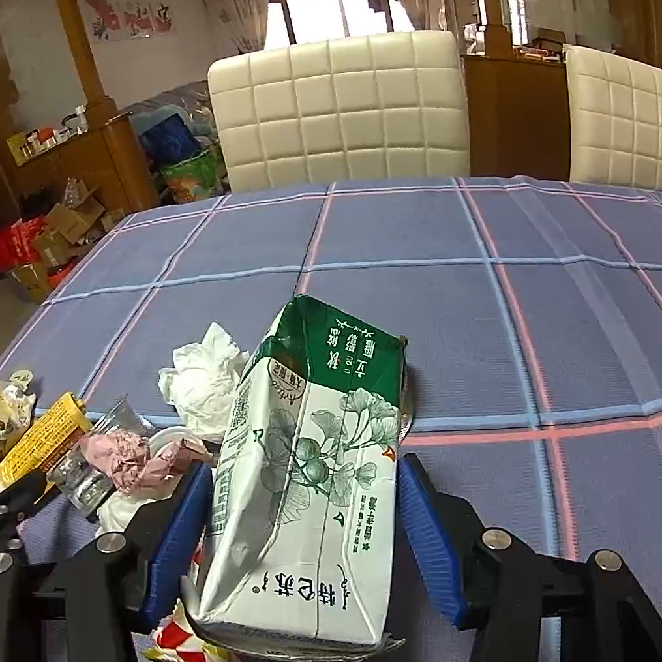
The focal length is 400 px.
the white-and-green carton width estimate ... 2.0 in
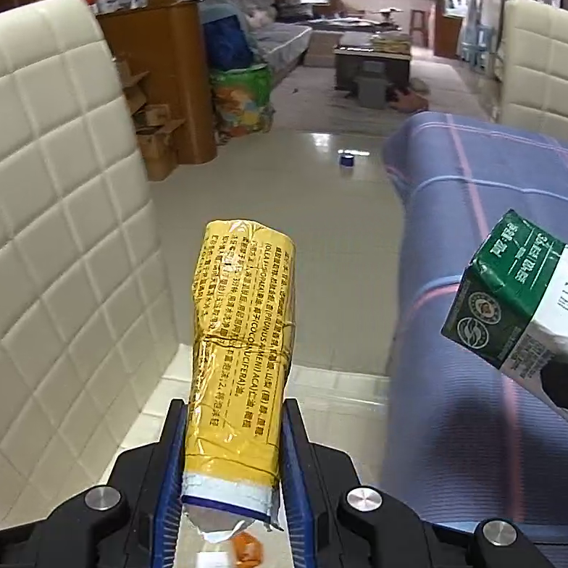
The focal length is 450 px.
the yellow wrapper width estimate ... 0.9 in
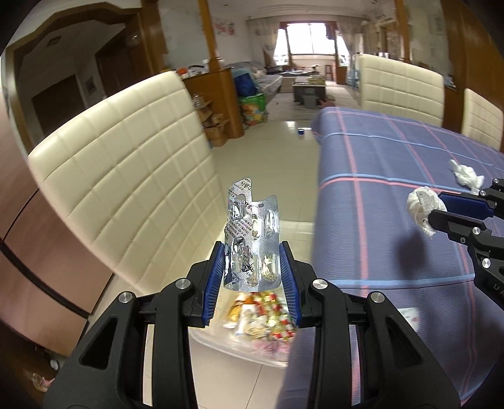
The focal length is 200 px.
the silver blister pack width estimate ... 1.3 in
